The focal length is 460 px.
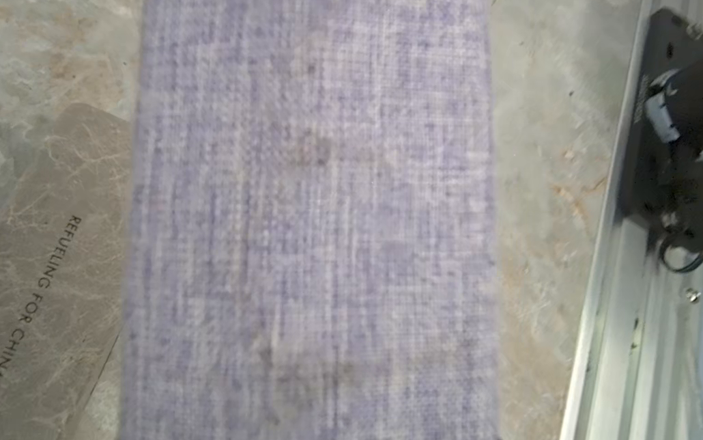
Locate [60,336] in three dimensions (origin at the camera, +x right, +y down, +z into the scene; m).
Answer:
(-0.123, 0.045, 0.188)

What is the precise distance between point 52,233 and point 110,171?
3.5 centimetres

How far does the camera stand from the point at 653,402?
0.328 m

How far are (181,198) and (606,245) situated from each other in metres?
0.345

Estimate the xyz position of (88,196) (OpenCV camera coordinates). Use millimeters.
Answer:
(-122, -10, 201)

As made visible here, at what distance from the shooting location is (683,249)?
0.359 m

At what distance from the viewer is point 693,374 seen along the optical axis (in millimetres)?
344

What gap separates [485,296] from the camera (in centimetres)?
7.4

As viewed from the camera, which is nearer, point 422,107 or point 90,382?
point 422,107

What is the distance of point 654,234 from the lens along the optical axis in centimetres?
36.0

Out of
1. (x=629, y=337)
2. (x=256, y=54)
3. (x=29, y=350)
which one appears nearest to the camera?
(x=256, y=54)

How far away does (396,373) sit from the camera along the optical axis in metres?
0.069

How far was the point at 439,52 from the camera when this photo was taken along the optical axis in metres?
0.070

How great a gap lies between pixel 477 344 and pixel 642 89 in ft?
1.319

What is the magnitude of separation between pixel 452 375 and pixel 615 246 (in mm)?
322

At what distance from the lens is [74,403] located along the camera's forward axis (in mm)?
187

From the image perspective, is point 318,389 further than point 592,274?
No

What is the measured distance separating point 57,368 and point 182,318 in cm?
16.2

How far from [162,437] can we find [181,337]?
1.3cm

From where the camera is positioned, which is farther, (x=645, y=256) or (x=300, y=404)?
(x=645, y=256)

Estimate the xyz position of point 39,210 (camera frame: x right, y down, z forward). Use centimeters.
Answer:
(-13.9, -0.4, 19.3)

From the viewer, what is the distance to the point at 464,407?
0.073 meters

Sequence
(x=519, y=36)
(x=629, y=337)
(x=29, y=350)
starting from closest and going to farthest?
(x=29, y=350), (x=629, y=337), (x=519, y=36)
